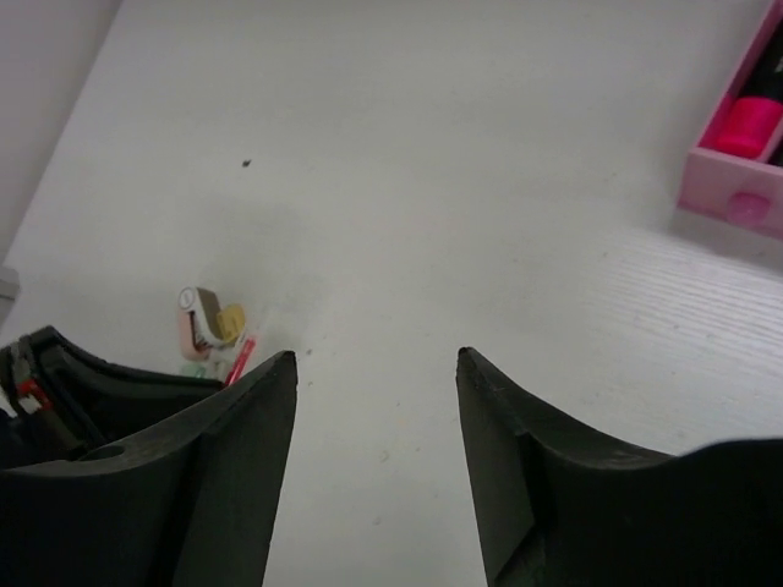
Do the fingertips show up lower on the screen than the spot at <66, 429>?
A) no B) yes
A
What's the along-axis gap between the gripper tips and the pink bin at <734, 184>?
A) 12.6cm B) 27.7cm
A
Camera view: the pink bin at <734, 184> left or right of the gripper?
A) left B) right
B
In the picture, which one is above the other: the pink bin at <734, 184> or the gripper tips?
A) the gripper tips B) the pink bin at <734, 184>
B
